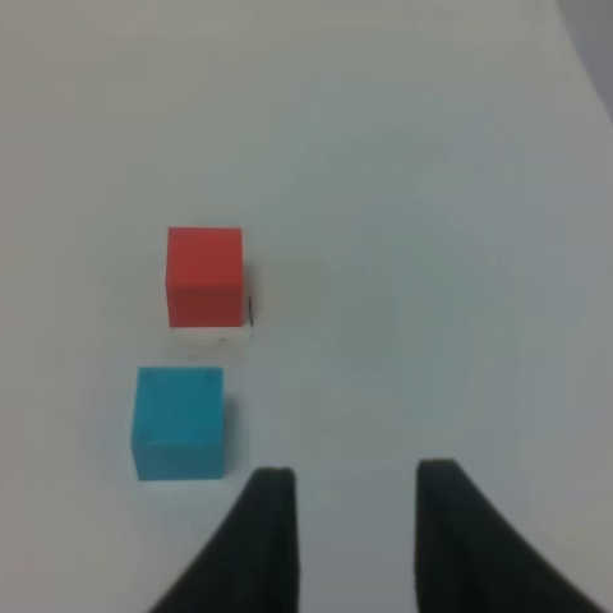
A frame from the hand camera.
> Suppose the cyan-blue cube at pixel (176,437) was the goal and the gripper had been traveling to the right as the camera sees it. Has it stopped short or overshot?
overshot
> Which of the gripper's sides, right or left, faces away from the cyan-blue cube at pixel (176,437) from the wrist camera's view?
right
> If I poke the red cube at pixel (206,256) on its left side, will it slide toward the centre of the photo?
yes
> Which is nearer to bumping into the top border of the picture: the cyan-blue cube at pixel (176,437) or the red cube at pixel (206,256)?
the red cube
